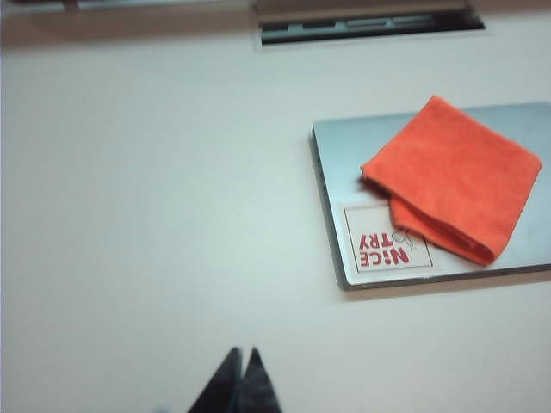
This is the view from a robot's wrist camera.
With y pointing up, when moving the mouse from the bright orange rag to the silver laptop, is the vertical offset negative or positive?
negative
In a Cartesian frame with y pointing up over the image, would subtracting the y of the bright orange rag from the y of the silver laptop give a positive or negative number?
negative
